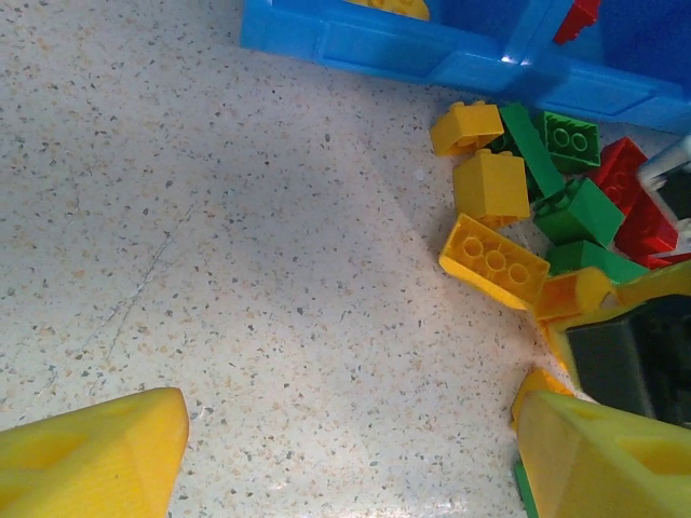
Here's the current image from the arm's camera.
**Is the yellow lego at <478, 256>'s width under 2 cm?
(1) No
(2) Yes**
(1) No

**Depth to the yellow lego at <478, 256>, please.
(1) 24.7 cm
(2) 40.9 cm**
(1) 24.7 cm

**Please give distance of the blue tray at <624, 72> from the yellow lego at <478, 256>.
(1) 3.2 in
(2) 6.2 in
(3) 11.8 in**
(2) 6.2 in

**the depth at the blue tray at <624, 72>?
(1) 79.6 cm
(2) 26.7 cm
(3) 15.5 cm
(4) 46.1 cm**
(2) 26.7 cm

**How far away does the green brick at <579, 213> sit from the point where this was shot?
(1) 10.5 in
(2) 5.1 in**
(1) 10.5 in

